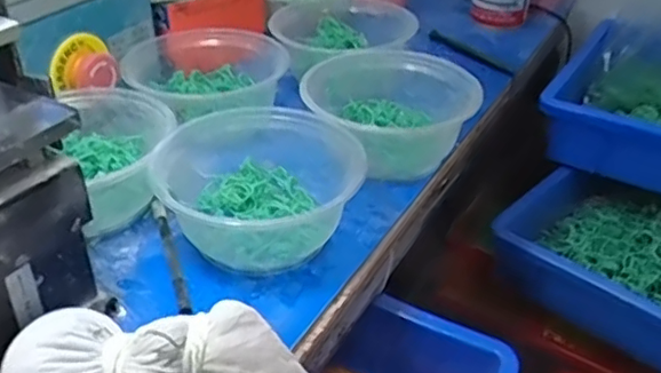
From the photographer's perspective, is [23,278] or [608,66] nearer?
[23,278]

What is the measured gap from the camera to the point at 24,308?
13.68 inches

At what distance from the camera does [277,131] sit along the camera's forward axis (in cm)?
48.8

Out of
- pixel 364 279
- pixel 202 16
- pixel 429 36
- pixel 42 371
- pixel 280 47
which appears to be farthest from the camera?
pixel 429 36

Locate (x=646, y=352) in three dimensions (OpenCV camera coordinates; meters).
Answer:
(0.277, 0.146, 0.589)

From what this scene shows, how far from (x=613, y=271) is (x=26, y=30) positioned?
563 mm

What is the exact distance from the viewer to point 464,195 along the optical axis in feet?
2.767

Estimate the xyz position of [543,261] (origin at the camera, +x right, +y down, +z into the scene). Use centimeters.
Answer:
(19.7, 6.9, 62.2)

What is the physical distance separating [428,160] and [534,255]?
0.616 ft

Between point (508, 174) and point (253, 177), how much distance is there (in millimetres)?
407

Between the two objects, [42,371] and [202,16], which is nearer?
[42,371]

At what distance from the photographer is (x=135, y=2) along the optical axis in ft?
1.858

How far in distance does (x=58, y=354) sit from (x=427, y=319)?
10.31 inches

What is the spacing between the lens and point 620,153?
668 mm

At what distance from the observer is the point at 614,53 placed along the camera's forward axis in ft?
2.481

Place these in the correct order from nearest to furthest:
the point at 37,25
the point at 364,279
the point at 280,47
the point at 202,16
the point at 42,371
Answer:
the point at 42,371 < the point at 364,279 < the point at 37,25 < the point at 280,47 < the point at 202,16

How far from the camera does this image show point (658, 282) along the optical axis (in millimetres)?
647

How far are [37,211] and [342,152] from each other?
209mm

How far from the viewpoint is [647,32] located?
76.2 cm

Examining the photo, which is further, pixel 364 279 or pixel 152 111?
pixel 152 111

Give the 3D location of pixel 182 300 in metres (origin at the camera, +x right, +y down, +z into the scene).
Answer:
(-0.088, 0.068, 0.401)

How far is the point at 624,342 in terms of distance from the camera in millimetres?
615

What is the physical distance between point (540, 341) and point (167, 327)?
53.7cm
